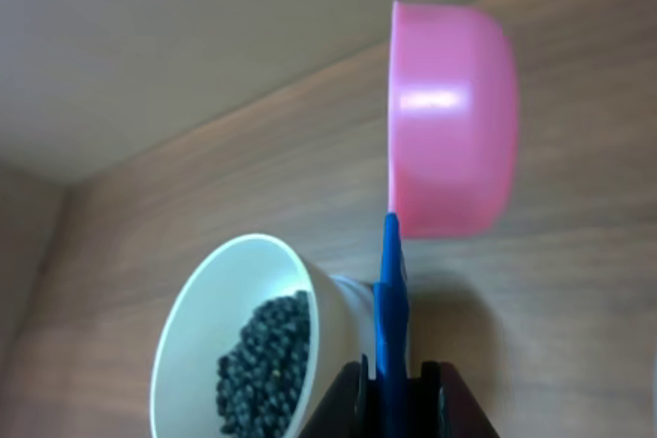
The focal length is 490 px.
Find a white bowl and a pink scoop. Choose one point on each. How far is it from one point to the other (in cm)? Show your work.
White bowl: pixel (252, 271), depth ≈ 37.1 cm
Pink scoop: pixel (452, 105), depth ≈ 12.7 cm
Difference in the image plane ≈ 14.8 cm
Depth difference = 37.1 - 12.7 = 24.4 cm
Total distance = sqrt(difference in the image plane^2 + depth difference^2) = sqrt(14.8^2 + 24.4^2) = 28.5 cm
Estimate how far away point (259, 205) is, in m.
0.529
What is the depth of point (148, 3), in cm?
47.7
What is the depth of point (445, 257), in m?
0.363
